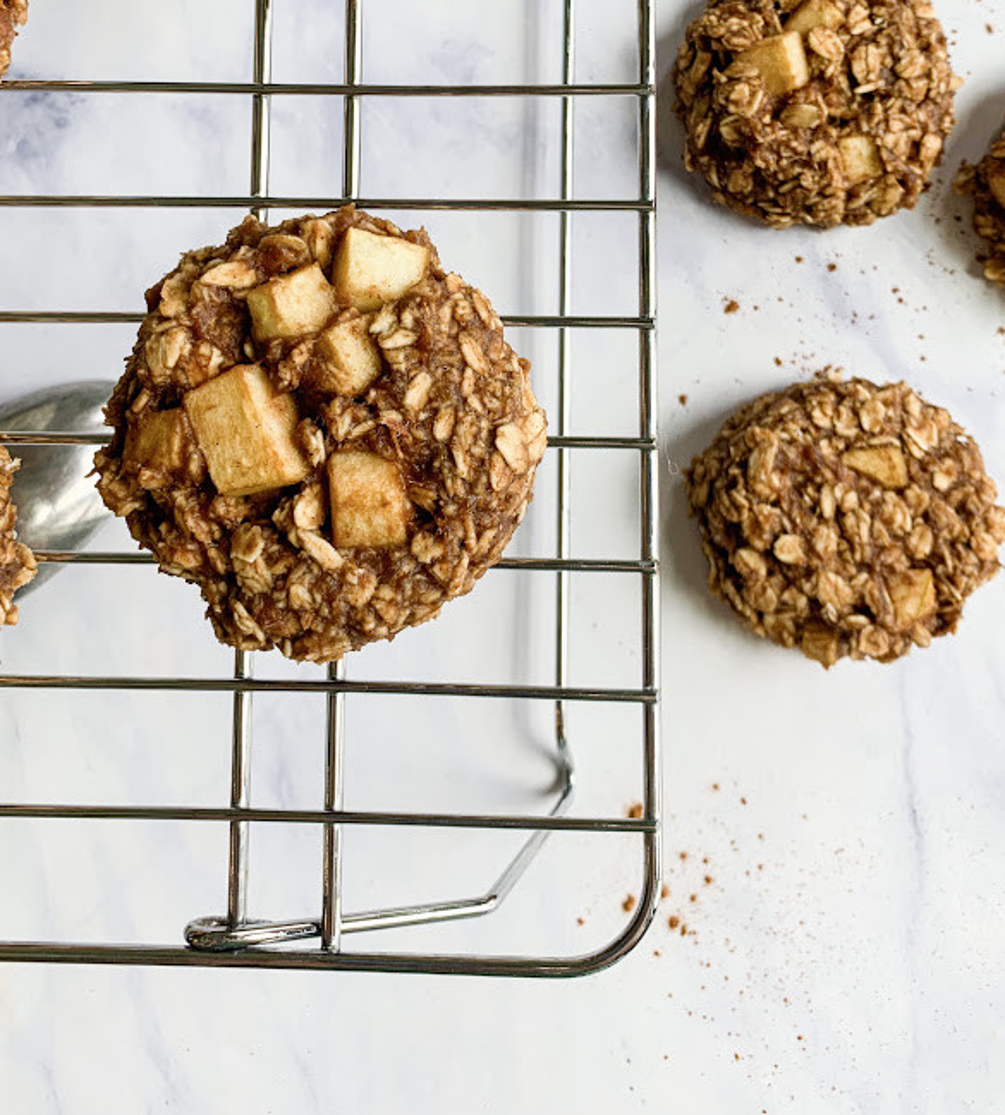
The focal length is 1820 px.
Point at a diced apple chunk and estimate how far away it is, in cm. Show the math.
Pixel: (246, 432)
Endpoints: (217, 377), (277, 487)
Size in the image = sqrt((277 - 217)**2 + (487 - 377)**2) = 125 px
True size ~ 1.9 cm
Distance = focal length * true size / size in the image = 1820 * 1.9 / 125 = 27.7 cm
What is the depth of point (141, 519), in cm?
28.8
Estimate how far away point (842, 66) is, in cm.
36.8
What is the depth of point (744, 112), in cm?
36.6
